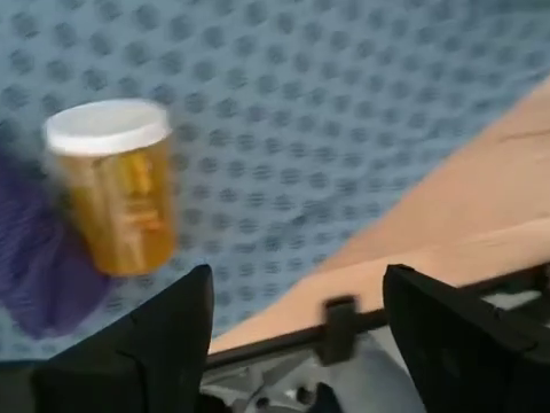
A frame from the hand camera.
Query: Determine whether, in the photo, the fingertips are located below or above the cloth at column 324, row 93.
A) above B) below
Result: B)
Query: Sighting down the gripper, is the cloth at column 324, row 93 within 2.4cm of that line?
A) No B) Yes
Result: A)
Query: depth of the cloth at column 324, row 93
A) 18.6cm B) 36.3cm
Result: A)
